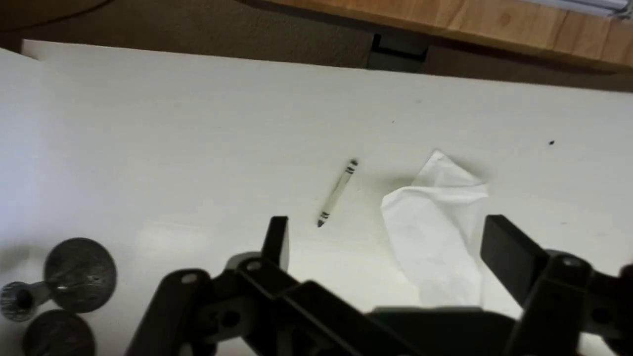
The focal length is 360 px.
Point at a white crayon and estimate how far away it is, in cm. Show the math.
Position in the image: (336, 194)
Opposite edges: (317, 226), (355, 159)
Size in the image = √((355 - 317)² + (226 - 159)²) = 77 px
Actual size ≈ 9.3 cm
Distance from the camera = focal length · actual size / size in the image = 360 · 9.3 / 77 = 43.5 cm
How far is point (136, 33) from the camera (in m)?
1.20
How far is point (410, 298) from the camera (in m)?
0.45
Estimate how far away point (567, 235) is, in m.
0.42
